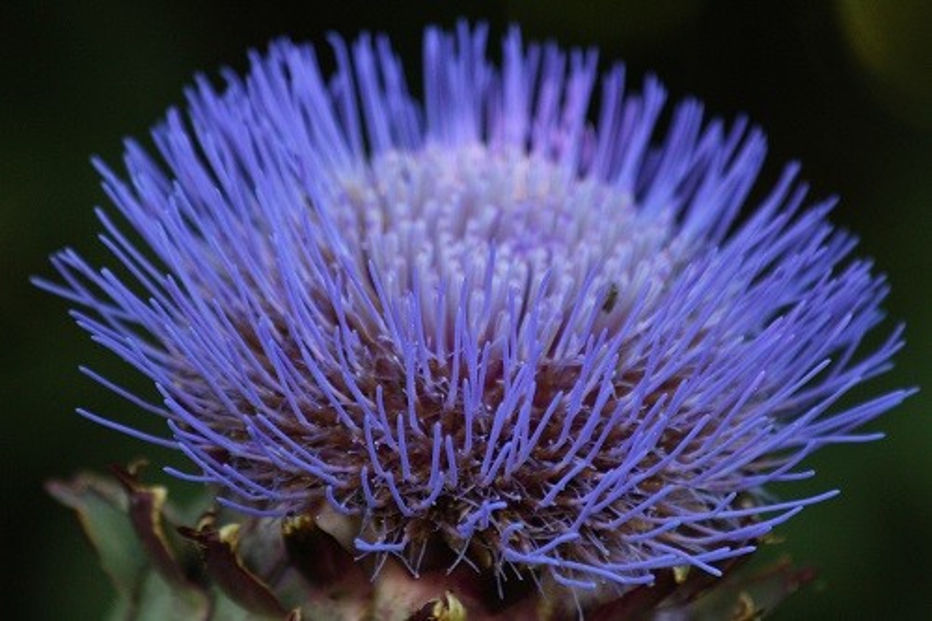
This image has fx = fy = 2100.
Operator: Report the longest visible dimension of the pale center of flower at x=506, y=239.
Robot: 0.053 metres
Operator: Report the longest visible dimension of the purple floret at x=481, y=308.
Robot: 0.124 metres
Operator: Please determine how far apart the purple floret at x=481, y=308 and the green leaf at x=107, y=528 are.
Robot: 0.065 metres
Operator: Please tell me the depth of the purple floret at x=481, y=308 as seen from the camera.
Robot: 0.302 metres
